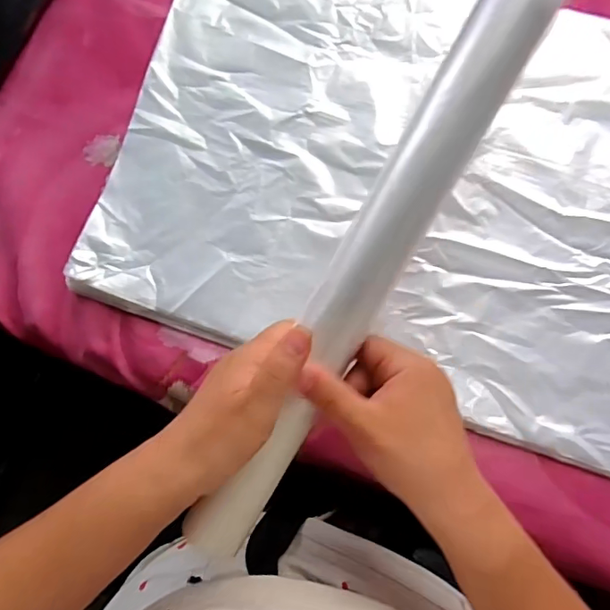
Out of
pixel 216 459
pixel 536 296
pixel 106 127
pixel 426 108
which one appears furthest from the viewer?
pixel 106 127

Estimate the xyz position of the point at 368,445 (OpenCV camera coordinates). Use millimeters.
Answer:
(34, 75, 270)

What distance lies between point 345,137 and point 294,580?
30.9 cm

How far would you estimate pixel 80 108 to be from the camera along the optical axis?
410mm

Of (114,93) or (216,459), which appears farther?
(114,93)

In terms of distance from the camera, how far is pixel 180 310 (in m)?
0.372

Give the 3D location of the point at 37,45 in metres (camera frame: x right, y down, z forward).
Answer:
(-0.222, -0.215, 0.418)

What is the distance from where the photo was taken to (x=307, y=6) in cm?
39.4

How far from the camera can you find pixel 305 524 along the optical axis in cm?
37.6

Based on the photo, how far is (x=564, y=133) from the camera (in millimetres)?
364

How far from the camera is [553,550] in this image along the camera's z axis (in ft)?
1.102

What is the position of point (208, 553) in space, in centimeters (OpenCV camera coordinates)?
(-5.9, 15.1, 30.3)

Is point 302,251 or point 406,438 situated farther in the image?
point 302,251

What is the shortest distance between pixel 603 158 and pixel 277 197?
0.232 meters

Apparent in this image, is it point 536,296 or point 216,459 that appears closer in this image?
point 216,459

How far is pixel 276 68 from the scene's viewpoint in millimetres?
388

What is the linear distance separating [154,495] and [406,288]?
21.2cm

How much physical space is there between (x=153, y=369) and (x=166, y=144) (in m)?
0.173

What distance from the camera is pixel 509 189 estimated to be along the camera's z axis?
36.3 centimetres

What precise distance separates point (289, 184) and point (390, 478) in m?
0.222

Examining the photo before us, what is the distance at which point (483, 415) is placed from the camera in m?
0.345

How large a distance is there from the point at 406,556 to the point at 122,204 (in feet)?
1.122

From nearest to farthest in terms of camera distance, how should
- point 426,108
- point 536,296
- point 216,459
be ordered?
1. point 216,459
2. point 426,108
3. point 536,296
